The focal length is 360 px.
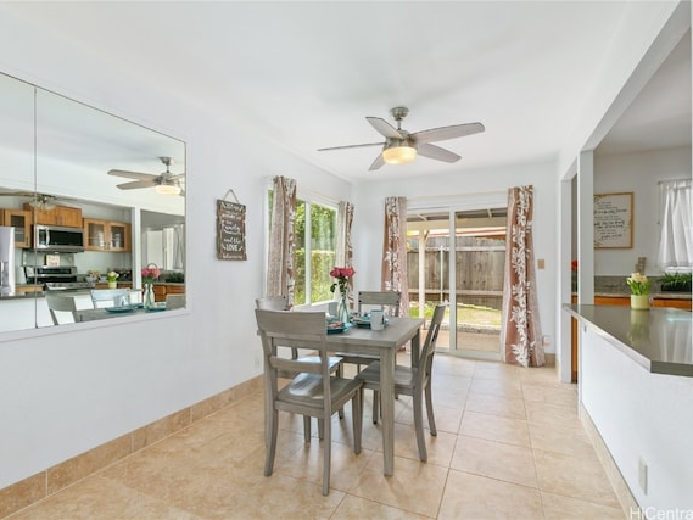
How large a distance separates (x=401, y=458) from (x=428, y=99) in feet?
8.12

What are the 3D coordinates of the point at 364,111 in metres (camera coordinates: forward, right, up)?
(2.86, 0.14, 1.18)

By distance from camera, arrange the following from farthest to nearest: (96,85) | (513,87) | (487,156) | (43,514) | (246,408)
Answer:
1. (487,156)
2. (246,408)
3. (513,87)
4. (96,85)
5. (43,514)

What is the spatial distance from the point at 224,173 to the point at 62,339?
1719mm

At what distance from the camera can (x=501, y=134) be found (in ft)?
11.3

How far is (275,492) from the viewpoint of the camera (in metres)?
1.91

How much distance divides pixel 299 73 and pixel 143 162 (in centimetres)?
123

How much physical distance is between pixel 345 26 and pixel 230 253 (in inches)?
77.3

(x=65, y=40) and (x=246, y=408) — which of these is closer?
(x=65, y=40)

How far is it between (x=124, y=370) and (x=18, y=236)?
3.20ft

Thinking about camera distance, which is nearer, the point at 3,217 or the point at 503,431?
the point at 3,217

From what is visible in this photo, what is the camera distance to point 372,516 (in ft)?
5.66

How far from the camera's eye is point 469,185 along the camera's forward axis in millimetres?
4731

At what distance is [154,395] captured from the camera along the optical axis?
245cm

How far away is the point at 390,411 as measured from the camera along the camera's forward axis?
2025 mm

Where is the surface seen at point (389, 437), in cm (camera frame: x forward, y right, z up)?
(205, 24, -101)

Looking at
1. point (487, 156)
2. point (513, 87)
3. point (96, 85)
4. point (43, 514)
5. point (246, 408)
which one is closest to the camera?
point (43, 514)

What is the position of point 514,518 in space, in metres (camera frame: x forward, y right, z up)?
(1.74, 0.80, -1.23)

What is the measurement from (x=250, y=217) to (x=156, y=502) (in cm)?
226

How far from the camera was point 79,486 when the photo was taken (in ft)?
6.42

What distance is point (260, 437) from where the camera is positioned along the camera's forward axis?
2509 mm

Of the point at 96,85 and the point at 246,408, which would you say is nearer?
the point at 96,85

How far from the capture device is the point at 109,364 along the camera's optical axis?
2.18 meters
